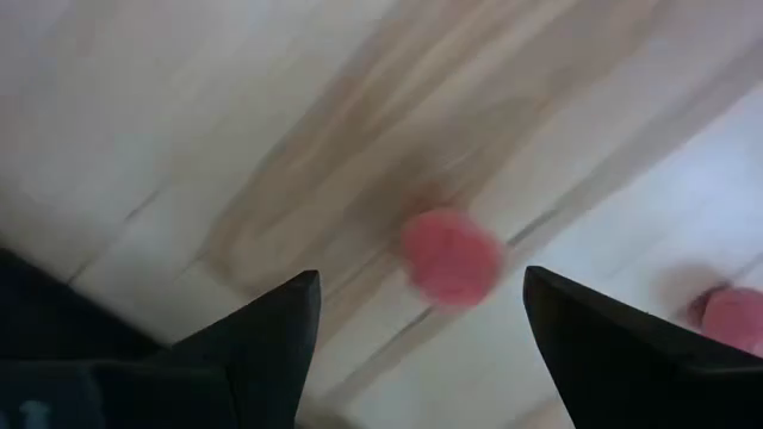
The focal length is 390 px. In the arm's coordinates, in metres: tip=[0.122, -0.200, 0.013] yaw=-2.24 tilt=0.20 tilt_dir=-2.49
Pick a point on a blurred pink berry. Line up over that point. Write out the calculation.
Blurred pink berry: at (451, 255)
Going straight down, the gripper lands at: (410, 264)
Error right in the image ≈ 0.010 m
Error up in the image ≈ 0.004 m
Image right, in the arm's axes = (cos(yaw), sin(yaw)) = (cos(-2.24), sin(-2.24)) = (-0.620, -0.784)
Image up, in the arm's axes = (-sin(yaw), cos(yaw)) = (0.784, -0.620)
Move = error right × image right + error up × image up = 0.010 × (-0.620, -0.784) + 0.004 × (0.784, -0.620) = (-0.003, -0.010) m
New position = tip + move = (0.122, -0.200) + (-0.003, -0.010) = (0.119, -0.210) m
Length of the move = √((-0.003)² + (-0.010)²) = 0.010 m
Lined up before moving (within 0.02 m)? 0.010 < 0.02, so yes
